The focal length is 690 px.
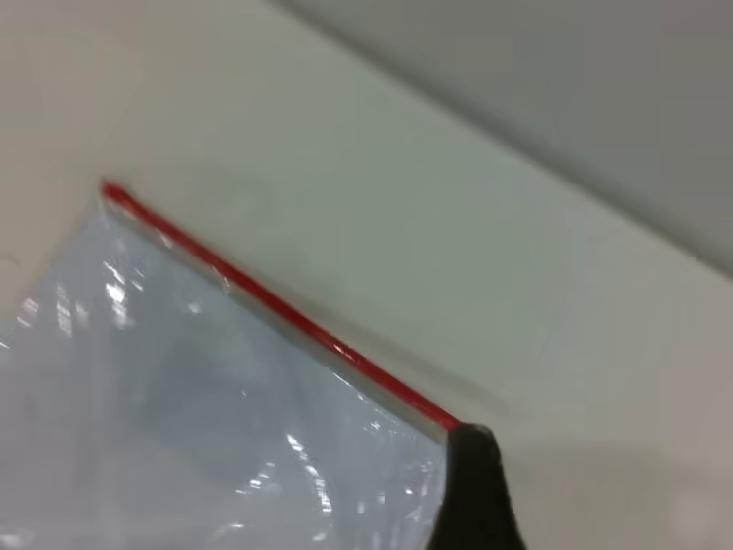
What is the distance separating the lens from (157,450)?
0.454 m

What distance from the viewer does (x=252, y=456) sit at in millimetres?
447

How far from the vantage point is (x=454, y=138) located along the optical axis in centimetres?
49.1

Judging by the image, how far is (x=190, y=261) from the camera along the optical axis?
0.482m

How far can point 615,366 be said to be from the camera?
0.440 meters

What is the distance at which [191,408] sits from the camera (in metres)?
0.458

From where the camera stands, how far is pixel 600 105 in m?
0.420

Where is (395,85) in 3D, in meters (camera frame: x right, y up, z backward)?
(0.026, 0.142, -0.509)

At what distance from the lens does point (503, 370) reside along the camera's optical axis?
445mm

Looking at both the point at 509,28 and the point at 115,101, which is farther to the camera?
the point at 115,101

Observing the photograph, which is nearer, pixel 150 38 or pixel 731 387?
pixel 731 387

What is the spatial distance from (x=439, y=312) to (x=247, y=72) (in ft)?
0.751

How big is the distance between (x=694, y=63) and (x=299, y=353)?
0.924 ft

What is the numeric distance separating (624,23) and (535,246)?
0.500 ft

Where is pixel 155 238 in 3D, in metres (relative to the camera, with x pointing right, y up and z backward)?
(-0.143, 0.029, -0.488)

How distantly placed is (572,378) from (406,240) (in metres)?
0.139

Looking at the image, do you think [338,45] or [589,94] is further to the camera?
[338,45]

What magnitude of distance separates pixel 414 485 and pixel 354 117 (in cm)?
25.6

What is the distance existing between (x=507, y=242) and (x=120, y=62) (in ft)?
1.041

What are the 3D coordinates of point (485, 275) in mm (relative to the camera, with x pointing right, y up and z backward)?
(83, 4, -461)

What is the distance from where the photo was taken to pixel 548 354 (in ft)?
1.460
